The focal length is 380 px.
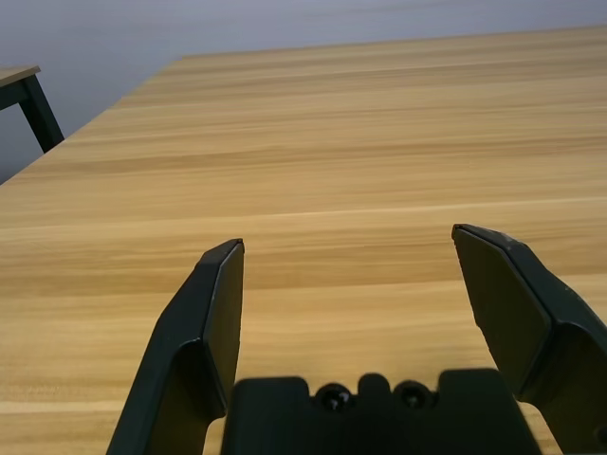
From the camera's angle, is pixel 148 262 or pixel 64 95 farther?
pixel 64 95

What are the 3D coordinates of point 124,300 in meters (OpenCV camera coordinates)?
(-0.104, 0.041, 0.218)

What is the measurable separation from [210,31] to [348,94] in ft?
1.549

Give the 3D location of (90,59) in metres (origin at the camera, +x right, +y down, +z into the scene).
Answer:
(-0.498, -0.401, 0.871)

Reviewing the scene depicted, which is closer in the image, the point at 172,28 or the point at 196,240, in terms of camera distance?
the point at 196,240

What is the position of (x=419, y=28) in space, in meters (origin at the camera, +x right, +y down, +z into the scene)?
(0.239, -0.412, 0.761)

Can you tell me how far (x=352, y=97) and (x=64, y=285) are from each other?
396 millimetres

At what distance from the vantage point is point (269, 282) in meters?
0.221

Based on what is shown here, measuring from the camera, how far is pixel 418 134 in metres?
0.380

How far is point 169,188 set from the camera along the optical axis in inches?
12.85

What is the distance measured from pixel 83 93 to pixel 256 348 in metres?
0.987

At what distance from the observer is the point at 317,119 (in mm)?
431

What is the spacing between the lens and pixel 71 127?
38.61 inches

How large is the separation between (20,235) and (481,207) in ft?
1.132

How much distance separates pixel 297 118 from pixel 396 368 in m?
0.340

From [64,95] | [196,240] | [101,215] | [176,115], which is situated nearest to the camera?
[196,240]

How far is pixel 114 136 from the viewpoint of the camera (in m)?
0.437

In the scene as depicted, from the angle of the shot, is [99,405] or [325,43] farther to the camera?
[325,43]

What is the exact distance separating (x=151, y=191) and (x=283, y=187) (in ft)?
0.379

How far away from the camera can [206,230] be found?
27.0 centimetres

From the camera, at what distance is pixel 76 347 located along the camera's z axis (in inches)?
7.58

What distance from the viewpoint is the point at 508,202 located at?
0.271 m

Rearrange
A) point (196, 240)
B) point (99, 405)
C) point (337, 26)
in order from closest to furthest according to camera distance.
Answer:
point (99, 405)
point (196, 240)
point (337, 26)
